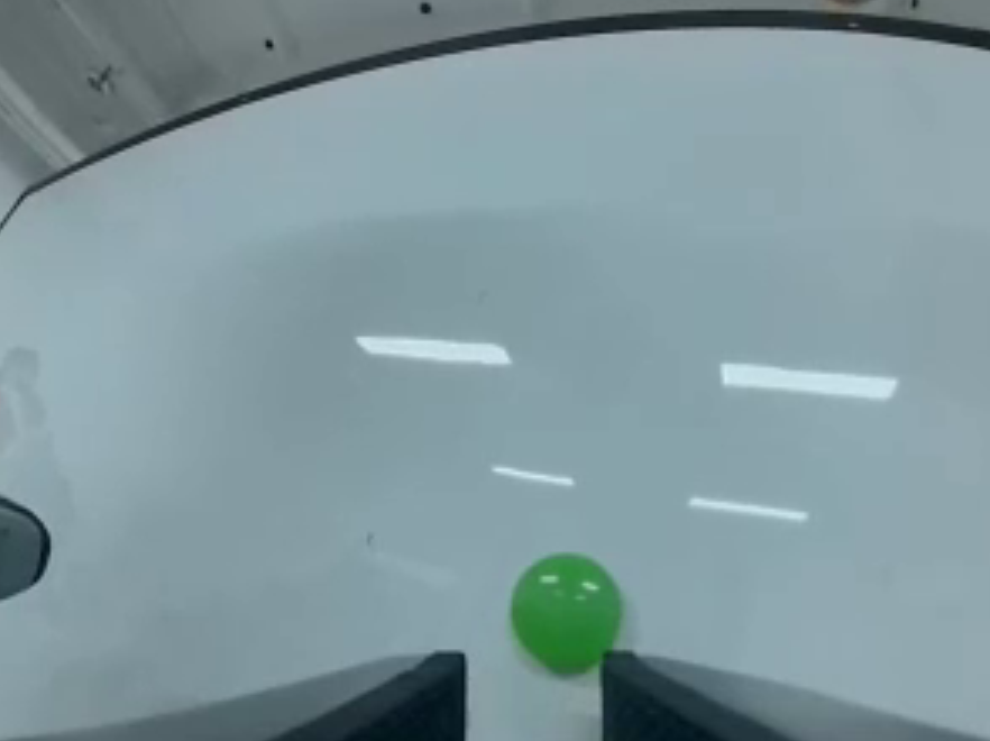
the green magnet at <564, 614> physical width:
30 mm
